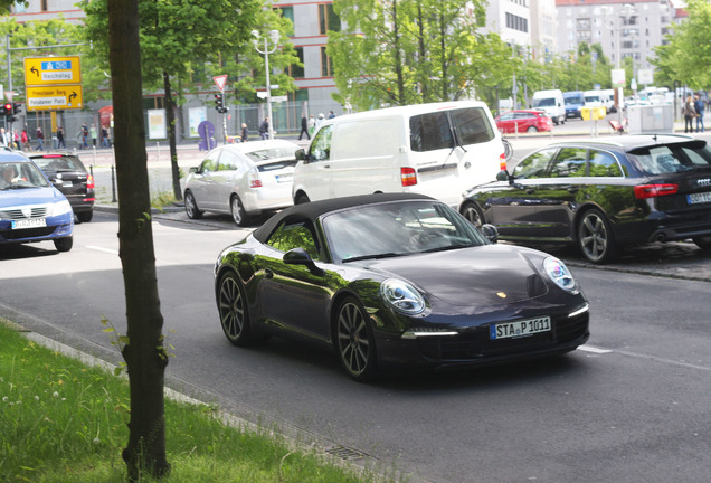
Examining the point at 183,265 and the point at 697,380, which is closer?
the point at 697,380

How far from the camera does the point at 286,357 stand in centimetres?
944

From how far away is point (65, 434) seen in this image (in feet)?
19.9

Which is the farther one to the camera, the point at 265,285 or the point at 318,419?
the point at 265,285

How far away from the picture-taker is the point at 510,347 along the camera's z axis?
7754 mm

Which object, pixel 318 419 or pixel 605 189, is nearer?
pixel 318 419

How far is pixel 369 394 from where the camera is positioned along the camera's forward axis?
7.81 m

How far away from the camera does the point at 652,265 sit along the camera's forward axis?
14.0 metres

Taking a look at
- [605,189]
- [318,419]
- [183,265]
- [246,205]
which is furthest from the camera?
[246,205]

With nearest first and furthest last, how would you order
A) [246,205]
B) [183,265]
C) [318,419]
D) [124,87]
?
[124,87], [318,419], [183,265], [246,205]

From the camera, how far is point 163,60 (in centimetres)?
2820

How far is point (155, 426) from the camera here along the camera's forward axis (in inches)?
201

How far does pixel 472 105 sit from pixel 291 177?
5372 mm

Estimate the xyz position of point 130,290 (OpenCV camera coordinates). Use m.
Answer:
(-0.97, 0.21, 4.99)

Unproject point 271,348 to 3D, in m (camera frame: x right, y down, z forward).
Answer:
(-0.72, 0.91, 9.93)

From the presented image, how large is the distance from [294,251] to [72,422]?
8.76 ft

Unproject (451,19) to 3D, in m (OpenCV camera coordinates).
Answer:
(2.27, -5.26, 27.55)

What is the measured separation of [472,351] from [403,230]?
162 centimetres

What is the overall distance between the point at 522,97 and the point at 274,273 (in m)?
29.4

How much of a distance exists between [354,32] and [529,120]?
43.7 m

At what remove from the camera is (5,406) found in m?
6.73

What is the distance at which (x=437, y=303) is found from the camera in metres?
7.78

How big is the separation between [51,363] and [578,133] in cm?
5520
